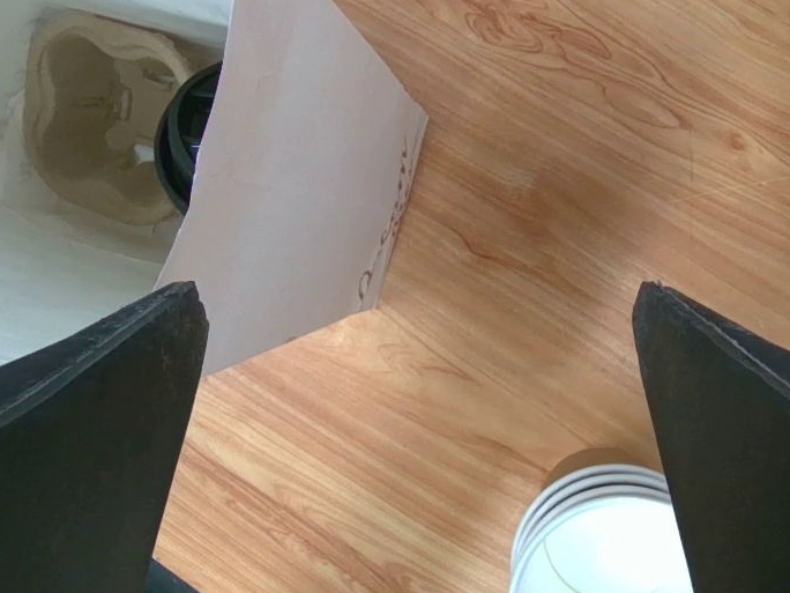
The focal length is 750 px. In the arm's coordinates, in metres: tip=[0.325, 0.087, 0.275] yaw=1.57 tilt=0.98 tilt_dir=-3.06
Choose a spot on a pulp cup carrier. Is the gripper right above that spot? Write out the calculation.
Pulp cup carrier: at (92, 113)
Going straight down, the gripper lands at: (479, 294)
Error right in the picture: about -0.219 m
Error up in the picture: about 0.104 m
Picture right, in the arm's axes = (cos(yaw), sin(yaw)) = (cos(1.57), sin(1.57)) = (0.001, 1.000)
Picture up, in the arm's axes = (-sin(yaw), cos(yaw)) = (-1.000, 0.001)
Move = error right * picture right + error up * picture up = -0.219 * (0.001, 1.000) + 0.104 * (-1.000, 0.001) = (-0.104, -0.219) m
Goal = tip + move = (0.325, 0.087) + (-0.104, -0.219) = (0.221, -0.132) m
Length of the move = sqrt((-0.104)^2 + (-0.219)^2) = 0.242 m
Lined up (within 0.02 m)? 0.242 >= 0.02, so no
